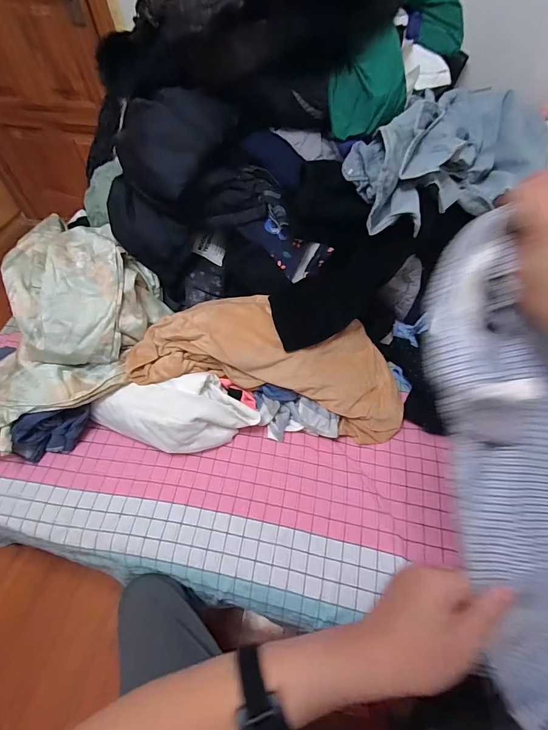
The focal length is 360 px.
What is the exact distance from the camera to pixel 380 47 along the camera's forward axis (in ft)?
2.023

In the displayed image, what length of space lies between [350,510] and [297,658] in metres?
0.410

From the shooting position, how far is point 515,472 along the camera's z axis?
30.7 cm

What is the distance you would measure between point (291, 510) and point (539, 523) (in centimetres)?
43.0

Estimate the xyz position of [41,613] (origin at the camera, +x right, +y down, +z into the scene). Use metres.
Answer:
(-0.656, 0.703, 1.009)

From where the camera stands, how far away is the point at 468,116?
29.26 inches

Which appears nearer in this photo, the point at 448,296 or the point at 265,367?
the point at 448,296

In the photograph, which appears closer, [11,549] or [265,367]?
[265,367]

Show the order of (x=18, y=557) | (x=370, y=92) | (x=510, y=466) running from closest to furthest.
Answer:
(x=510, y=466)
(x=370, y=92)
(x=18, y=557)

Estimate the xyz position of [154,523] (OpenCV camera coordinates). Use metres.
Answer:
(-0.222, 0.293, 0.662)

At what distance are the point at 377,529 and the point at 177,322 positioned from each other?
55.2cm

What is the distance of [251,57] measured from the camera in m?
0.623

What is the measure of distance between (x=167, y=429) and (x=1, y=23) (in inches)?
68.58

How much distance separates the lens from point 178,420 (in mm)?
677

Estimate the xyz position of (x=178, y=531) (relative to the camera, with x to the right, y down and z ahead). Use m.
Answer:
(-0.175, 0.303, 0.653)

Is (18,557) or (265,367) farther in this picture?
(18,557)

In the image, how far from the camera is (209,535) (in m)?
0.648

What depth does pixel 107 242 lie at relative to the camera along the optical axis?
2.483ft

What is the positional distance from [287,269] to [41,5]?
1.513 meters

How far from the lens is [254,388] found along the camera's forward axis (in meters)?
0.739

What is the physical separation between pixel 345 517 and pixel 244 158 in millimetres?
741

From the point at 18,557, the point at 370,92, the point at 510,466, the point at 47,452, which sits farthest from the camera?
the point at 18,557

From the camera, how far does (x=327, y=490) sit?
0.691 metres
